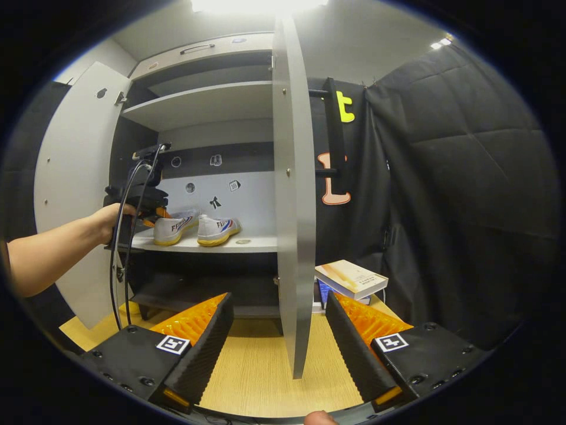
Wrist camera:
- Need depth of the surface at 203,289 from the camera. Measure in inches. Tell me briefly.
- 19.6 in or so.
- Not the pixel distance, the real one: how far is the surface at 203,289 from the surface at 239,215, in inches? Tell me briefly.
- approx 12.6 in
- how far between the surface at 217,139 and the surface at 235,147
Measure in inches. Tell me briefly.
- Roughly 3.3 in.
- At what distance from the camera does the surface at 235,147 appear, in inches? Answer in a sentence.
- The depth is 25.0 in.
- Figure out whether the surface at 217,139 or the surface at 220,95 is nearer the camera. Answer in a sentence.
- The surface at 220,95 is the nearer one.
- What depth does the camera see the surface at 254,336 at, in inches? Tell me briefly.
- Somewhere near 16.5 in.
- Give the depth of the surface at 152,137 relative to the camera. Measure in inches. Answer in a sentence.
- The camera is 21.9 in from the surface at 152,137.
